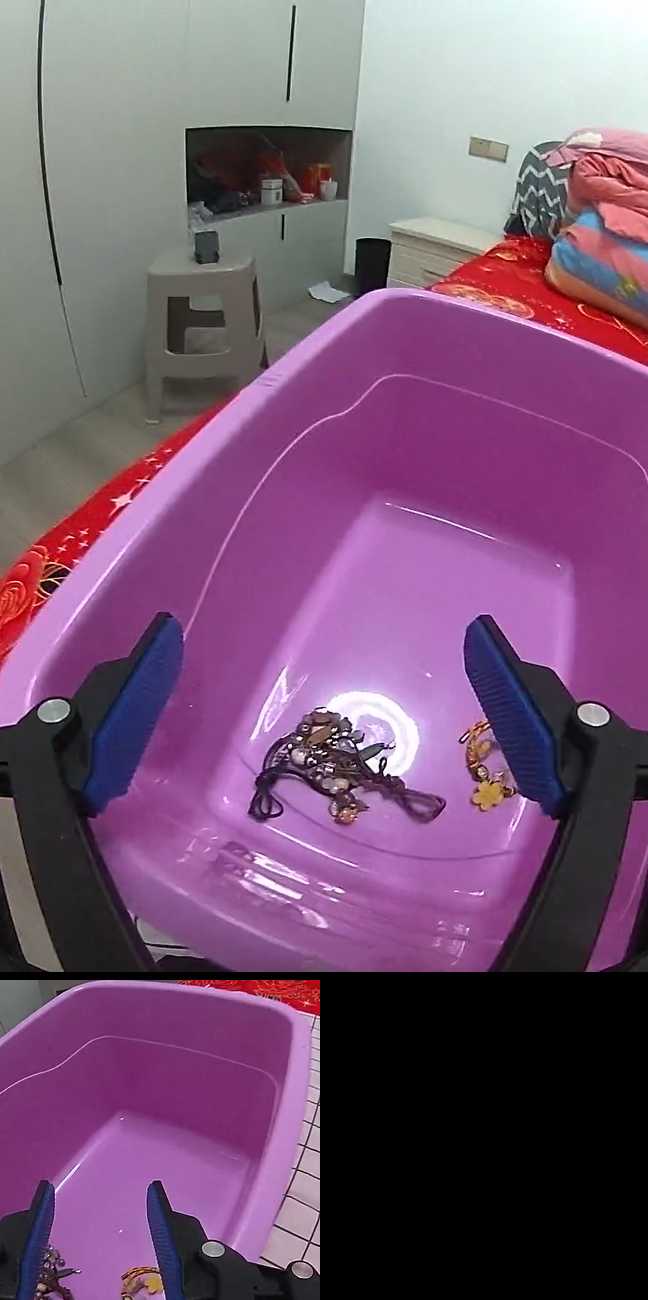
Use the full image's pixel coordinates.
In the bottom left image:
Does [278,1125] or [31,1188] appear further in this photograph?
[31,1188]

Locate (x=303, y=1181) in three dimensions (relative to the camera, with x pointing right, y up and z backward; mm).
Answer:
(171, -49, -324)

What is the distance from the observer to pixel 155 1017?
0.949 ft

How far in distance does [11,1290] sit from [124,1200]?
0.897 feet

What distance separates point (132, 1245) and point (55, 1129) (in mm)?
156

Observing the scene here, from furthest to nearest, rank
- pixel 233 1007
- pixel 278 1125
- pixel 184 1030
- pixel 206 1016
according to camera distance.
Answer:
1. pixel 184 1030
2. pixel 206 1016
3. pixel 233 1007
4. pixel 278 1125

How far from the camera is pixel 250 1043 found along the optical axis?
10.08 inches

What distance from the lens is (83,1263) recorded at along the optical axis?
29.1cm

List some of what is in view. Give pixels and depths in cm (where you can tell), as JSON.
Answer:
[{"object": "purple plastic tub", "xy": [298, 1062], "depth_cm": 17.7}, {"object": "gold flower-charm bracelet", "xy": [140, 1298]}]

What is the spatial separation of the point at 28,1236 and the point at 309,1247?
0.950 feet

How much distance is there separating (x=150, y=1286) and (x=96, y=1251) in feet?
0.227

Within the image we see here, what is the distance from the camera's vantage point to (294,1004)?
1.944 feet

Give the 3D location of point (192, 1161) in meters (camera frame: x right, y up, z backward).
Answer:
(0.039, -0.025, -0.361)

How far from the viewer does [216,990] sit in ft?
0.815

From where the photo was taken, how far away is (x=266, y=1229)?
0.117 metres

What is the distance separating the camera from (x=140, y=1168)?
1.185ft

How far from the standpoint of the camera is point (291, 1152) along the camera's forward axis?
0.138 metres

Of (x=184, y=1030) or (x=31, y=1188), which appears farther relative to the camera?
(x=31, y=1188)
